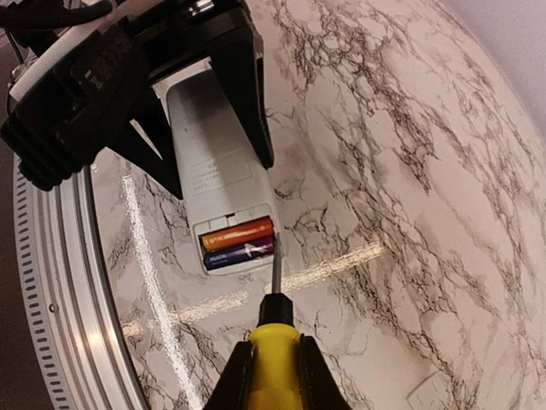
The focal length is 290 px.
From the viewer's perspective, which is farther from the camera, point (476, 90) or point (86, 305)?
point (476, 90)

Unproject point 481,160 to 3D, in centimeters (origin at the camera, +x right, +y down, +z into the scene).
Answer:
(31.0, -6.2, 34.3)

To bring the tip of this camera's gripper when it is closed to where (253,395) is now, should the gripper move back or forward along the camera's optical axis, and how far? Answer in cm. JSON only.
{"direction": "back", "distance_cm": 2.3}

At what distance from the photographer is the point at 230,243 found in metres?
0.166

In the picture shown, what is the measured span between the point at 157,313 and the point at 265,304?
0.706ft

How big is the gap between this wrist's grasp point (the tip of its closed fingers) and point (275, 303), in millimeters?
18

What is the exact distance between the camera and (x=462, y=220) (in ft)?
1.036

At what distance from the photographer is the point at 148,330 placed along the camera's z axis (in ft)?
0.885

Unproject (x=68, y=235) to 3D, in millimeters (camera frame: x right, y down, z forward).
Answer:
(-234, 38, 293)

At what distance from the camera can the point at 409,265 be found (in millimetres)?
299

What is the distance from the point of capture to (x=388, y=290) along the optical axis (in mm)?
290

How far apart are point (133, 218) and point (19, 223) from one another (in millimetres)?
180

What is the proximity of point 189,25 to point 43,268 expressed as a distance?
1.081 feet

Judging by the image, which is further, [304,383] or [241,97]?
[241,97]

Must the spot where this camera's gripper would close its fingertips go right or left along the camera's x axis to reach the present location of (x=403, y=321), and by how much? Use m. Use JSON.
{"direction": "right", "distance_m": 0.148}

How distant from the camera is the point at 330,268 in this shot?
29.6 cm

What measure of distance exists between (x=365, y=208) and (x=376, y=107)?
14.3 centimetres

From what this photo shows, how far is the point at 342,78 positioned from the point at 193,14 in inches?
12.04

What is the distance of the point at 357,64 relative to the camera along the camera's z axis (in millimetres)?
377

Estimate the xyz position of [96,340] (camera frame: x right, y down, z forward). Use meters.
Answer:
(-0.186, 0.150, 0.262)

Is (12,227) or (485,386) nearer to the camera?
(485,386)

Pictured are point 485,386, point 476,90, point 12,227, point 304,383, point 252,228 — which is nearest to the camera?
point 304,383

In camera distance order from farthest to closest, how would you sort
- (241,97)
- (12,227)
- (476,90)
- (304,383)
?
(476,90) → (12,227) → (241,97) → (304,383)

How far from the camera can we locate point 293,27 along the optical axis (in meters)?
0.394

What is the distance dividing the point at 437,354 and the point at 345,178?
0.769 ft

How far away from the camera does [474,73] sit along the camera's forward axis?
39.4 centimetres

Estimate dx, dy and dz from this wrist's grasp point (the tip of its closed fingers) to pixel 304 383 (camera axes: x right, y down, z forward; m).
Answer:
(0.008, -0.004, -0.026)
